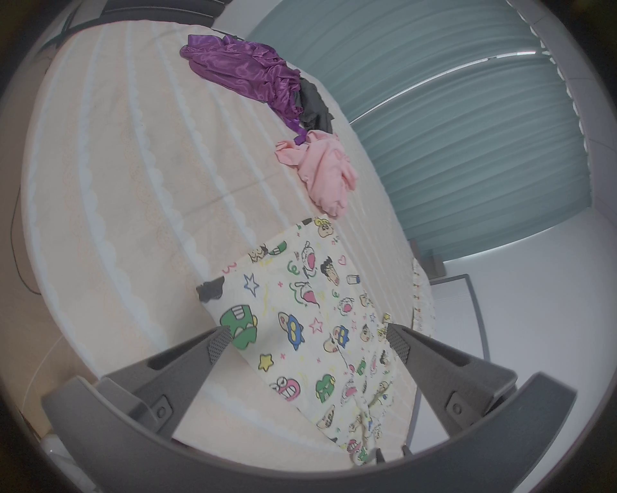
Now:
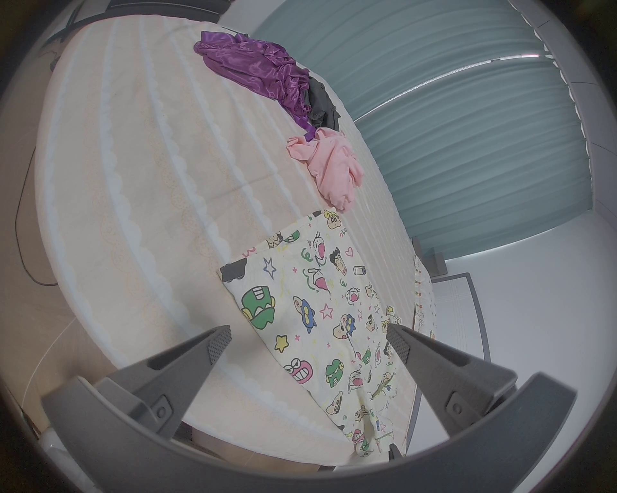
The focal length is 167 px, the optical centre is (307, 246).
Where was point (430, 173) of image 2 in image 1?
[428, 174]
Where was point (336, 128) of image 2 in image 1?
[329, 130]
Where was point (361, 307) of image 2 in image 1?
[355, 317]
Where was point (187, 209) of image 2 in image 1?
[163, 225]
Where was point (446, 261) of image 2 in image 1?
[445, 262]
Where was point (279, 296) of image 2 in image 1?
[262, 314]
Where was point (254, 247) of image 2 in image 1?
[235, 263]
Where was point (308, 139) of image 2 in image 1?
[298, 142]
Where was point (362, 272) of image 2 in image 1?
[357, 281]
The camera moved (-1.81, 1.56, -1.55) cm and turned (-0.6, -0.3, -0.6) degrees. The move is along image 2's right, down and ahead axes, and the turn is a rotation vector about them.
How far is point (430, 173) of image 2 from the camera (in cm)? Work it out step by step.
Match in image 1: (428, 174)
Lens distortion: too large to triangulate
Depth by eye ≈ 118.0 cm
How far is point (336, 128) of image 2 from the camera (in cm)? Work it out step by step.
Match in image 1: (329, 130)
Lens distortion: too large to triangulate
Depth by eye ≈ 45.7 cm
